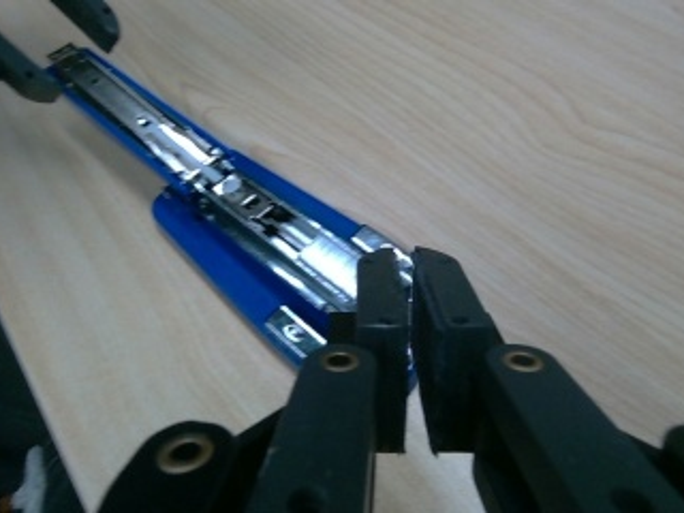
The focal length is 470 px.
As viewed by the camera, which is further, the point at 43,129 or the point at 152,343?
the point at 43,129

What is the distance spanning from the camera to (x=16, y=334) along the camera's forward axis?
191 mm

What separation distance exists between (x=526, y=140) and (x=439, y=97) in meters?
0.05

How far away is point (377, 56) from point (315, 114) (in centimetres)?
5.4

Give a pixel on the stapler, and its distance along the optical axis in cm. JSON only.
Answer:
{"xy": [231, 214], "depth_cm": 16.9}

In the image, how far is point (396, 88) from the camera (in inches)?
9.46

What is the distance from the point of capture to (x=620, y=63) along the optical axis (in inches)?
9.03

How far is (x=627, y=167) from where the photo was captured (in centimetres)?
19.4

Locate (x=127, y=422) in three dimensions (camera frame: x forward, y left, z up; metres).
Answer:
(0.165, 0.075, -0.058)

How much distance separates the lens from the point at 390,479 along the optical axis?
5.63 inches

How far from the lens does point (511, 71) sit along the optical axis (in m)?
0.24

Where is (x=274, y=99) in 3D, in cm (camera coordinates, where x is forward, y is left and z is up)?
(24.7, 3.5, 8.3)

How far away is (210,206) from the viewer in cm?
17.9

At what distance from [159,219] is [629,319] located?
188 mm

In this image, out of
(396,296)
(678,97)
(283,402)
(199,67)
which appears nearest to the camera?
(396,296)

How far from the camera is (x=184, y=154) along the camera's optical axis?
18.5 cm

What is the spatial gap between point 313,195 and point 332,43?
0.367 ft

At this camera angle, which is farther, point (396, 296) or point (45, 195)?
point (45, 195)
